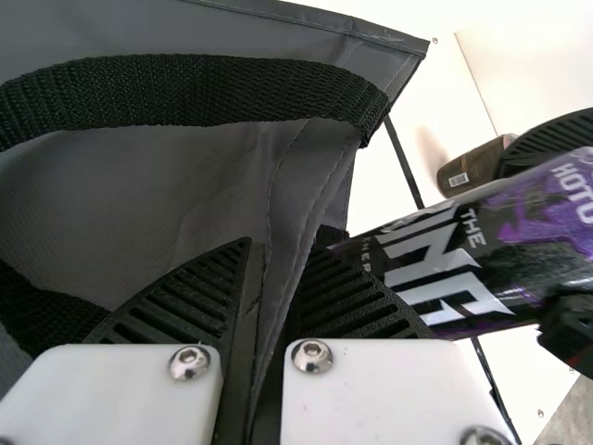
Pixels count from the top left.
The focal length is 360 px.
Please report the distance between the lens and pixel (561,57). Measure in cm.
Approximately 62.3 cm.
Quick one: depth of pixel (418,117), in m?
Approximately 0.605 m.
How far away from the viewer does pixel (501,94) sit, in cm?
Approximately 70.9 cm.
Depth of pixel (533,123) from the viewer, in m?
Approximately 0.681 m.
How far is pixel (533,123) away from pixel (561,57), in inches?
Approximately 4.5 in.
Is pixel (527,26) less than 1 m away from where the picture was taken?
Yes.
